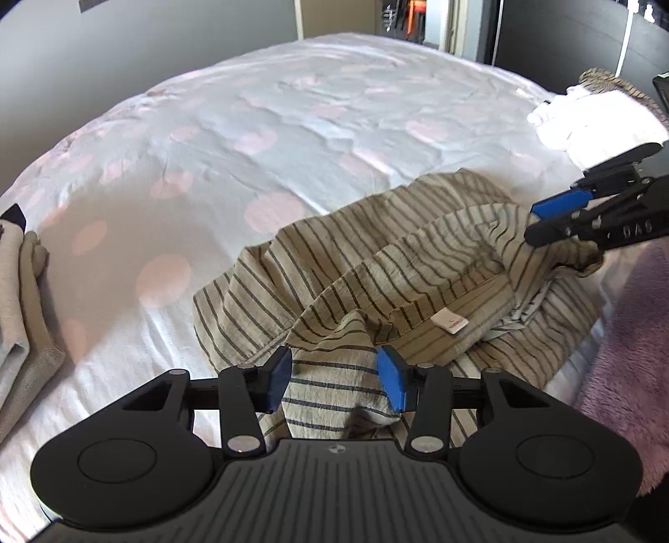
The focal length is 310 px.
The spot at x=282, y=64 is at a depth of 738 millimeters.
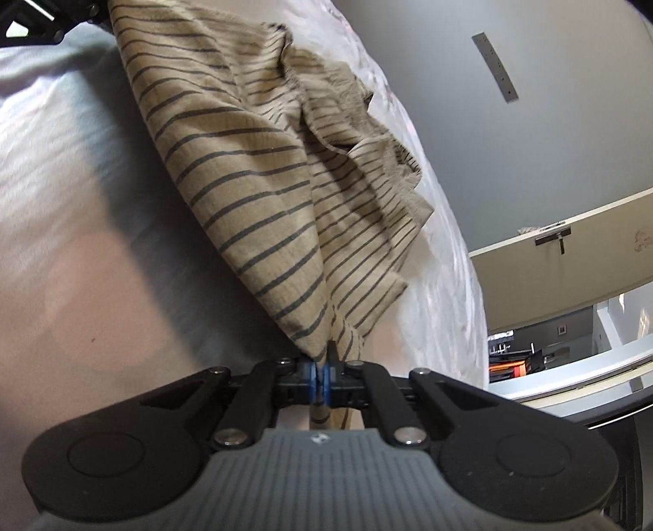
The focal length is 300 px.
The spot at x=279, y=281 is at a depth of 120 millimeters.
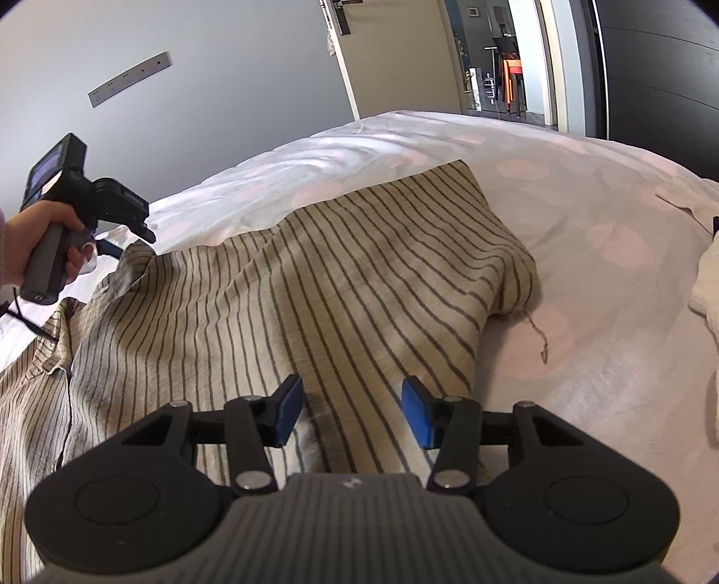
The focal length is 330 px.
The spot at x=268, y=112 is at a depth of 1413 millimeters.
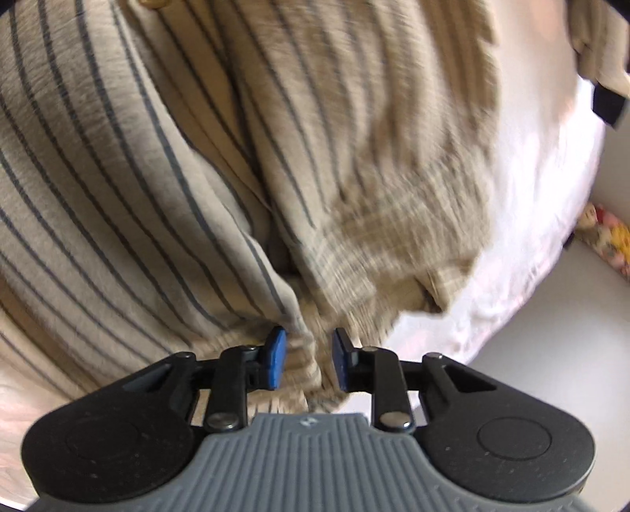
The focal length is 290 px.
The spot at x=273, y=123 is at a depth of 116 millimeters.
